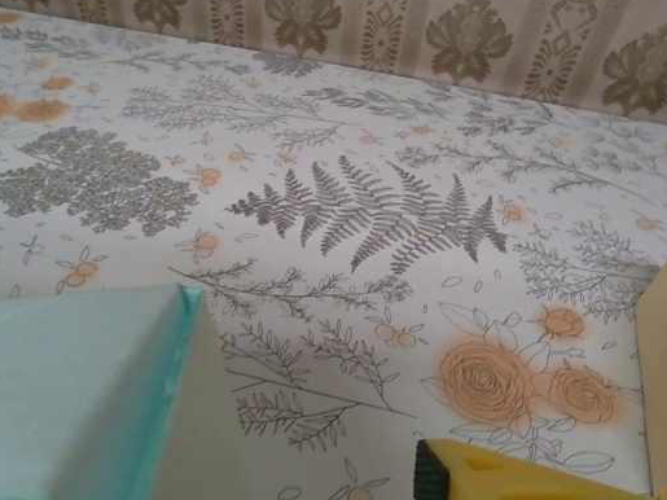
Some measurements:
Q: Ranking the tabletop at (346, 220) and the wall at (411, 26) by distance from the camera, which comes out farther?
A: The wall is further away.
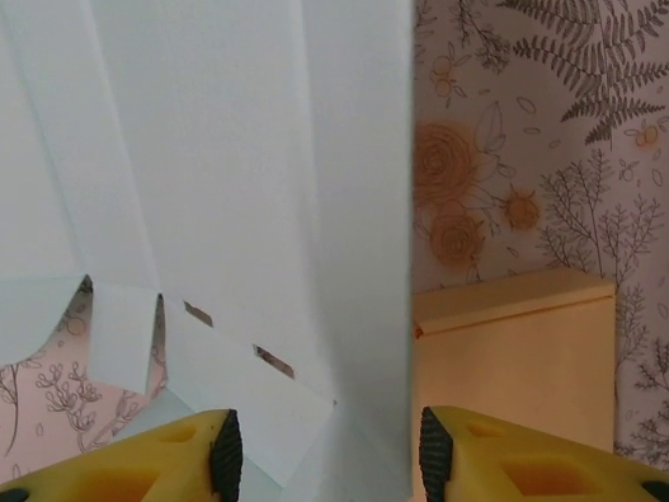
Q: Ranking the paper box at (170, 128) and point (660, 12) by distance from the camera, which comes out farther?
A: Point (660, 12) is further away.
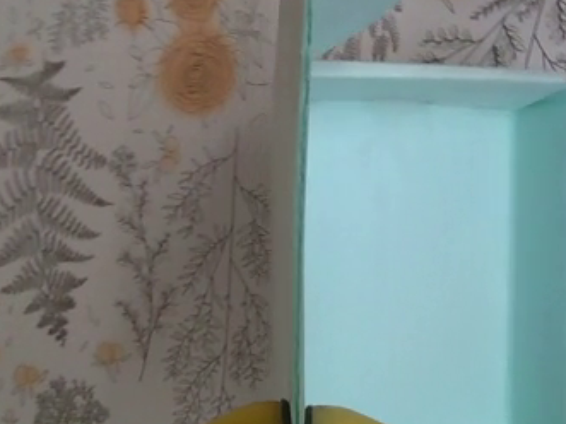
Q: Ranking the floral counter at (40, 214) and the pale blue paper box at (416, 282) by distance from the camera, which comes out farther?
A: The floral counter is further away.
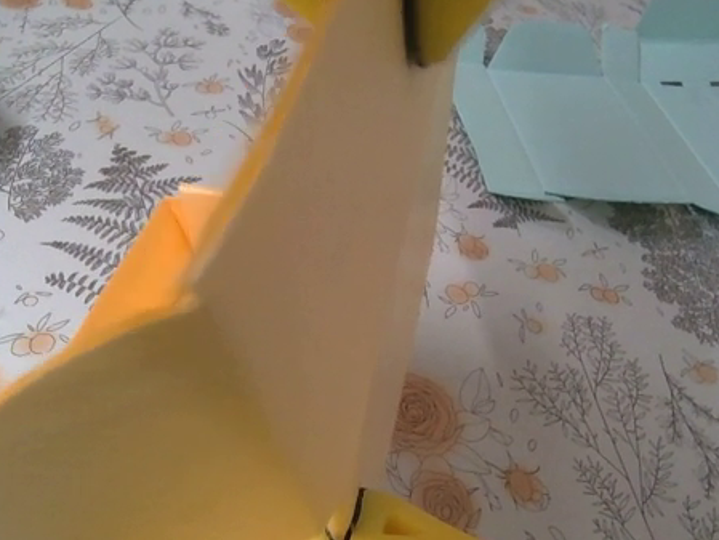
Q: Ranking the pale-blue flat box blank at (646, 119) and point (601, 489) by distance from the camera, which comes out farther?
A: The pale-blue flat box blank at (646, 119) is further away.
